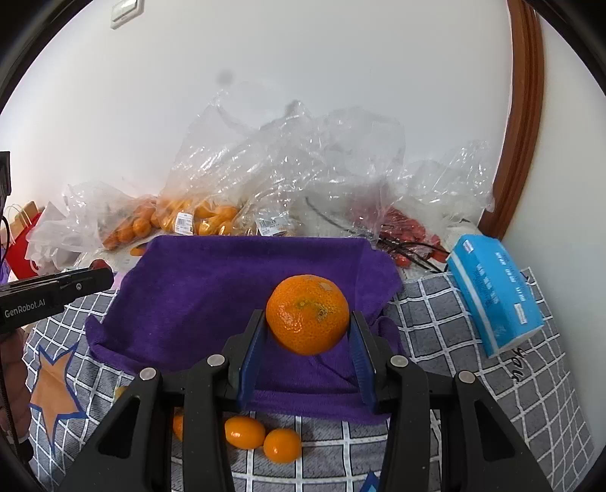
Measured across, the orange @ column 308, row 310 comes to 4.0 centimetres.
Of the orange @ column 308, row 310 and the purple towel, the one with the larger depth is the purple towel.
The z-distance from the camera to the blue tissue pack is 19.1 centimetres.
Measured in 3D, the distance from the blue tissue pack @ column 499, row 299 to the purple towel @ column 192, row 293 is 37.5 centimetres.
